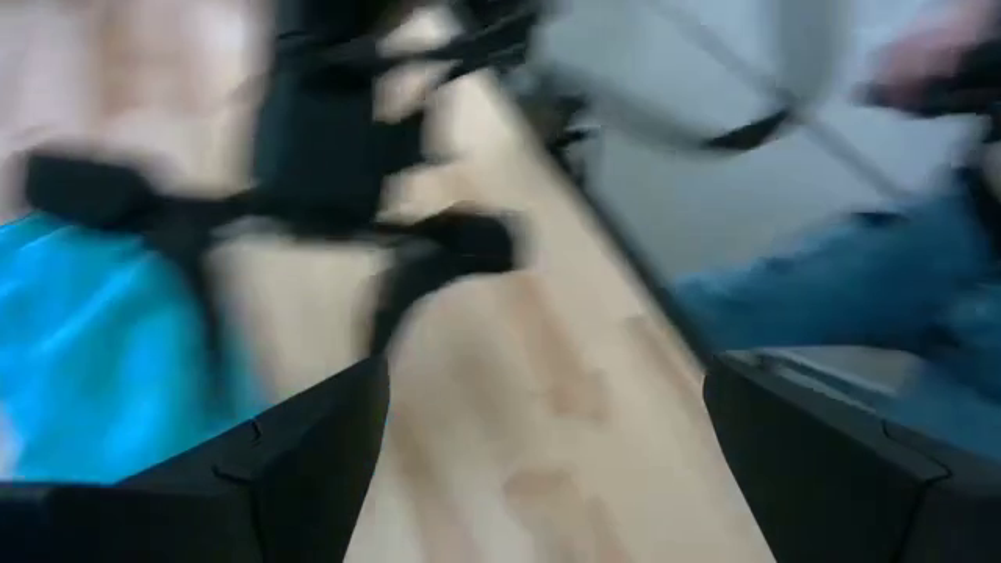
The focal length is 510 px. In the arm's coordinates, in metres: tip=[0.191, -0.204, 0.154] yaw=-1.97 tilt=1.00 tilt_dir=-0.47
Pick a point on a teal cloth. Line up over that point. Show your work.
Teal cloth: at (102, 352)
Going straight down, the gripper lands at: (488, 538)
Error right in the image ≈ -0.199 m
Error up in the image ≈ 0.076 m
Image right, in the arm's axes = (cos(yaw), sin(yaw)) = (cos(-1.97), sin(-1.97)) = (-0.389, -0.921)
Image up, in the arm's axes = (-sin(yaw), cos(yaw)) = (0.921, -0.389)
Move = error right × image right + error up × image up = -0.199 × (-0.389, -0.921) + 0.076 × (0.921, -0.389) = (0.147, 0.154) m
Target = tip + move = (0.191, -0.204) + (0.147, 0.154) = (0.338, -0.050) m
Distance to move = √(0.147² + 0.154²) = 0.213 m
Lined up already (within 0.02 m)? 0.213 ≥ 0.02, so no
